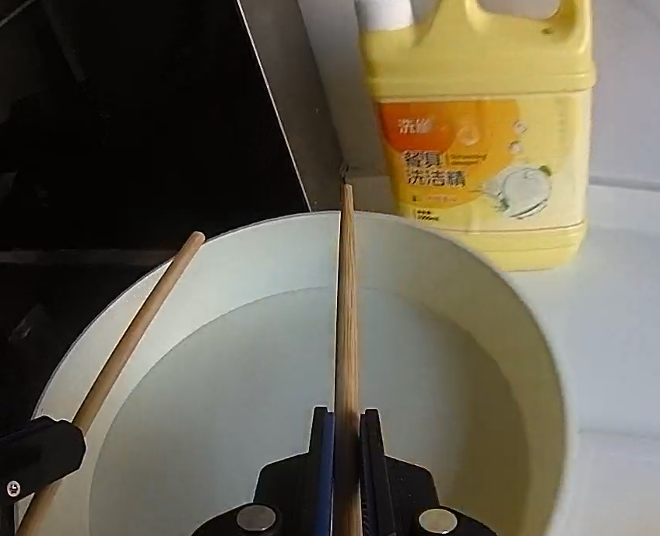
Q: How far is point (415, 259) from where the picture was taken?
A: about 11.3 in
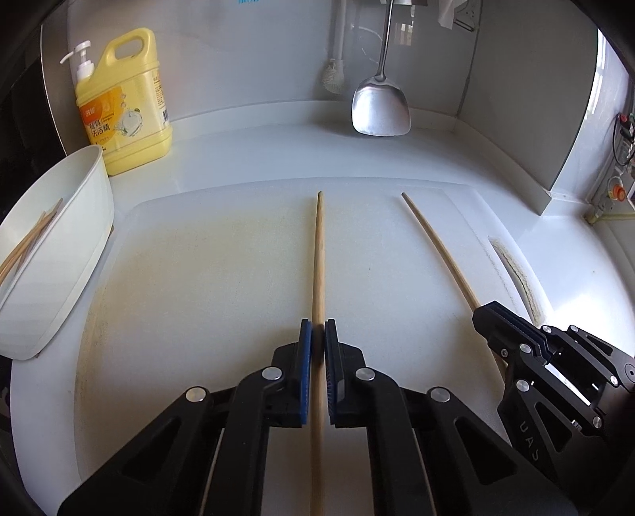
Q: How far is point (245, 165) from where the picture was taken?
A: about 10.3 in
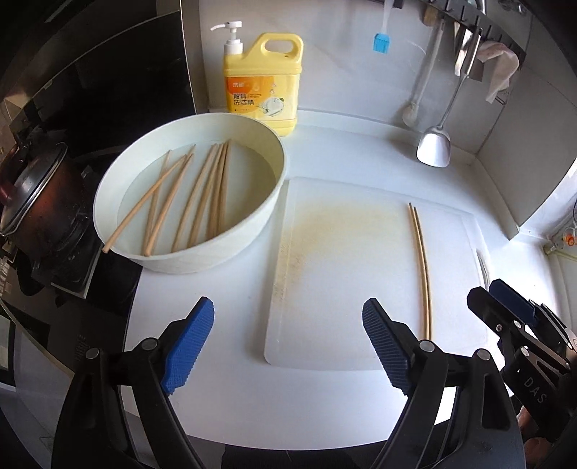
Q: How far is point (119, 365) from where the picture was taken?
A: about 2.3 in
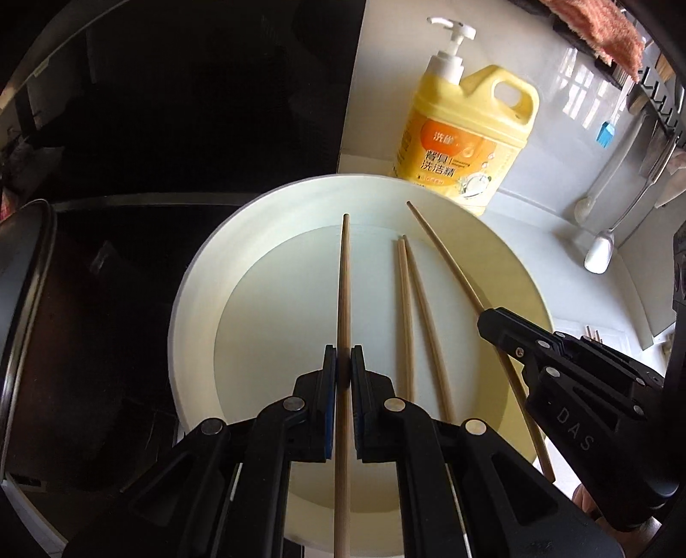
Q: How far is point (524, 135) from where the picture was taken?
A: about 7.9 in
